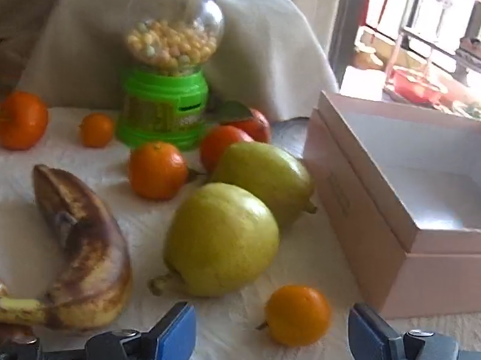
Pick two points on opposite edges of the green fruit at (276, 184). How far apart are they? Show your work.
True size ≈ 7.2 cm
Edges: (225, 150), (314, 210)
Size in pixels = sqrt((314 - 225)^2 + (210 - 150)^2) = 107 px
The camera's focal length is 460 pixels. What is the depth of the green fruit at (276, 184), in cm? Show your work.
Depth = focal length * true size / size in pixels = 460 * 7.2 / 107 = 31.0 cm
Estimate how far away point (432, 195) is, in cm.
40.9
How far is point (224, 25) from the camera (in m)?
0.392
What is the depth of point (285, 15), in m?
0.424
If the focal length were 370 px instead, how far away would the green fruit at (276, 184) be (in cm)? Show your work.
Depth = focal length * true size / size in pixels = 370 * 7.2 / 107 = 24.9 cm
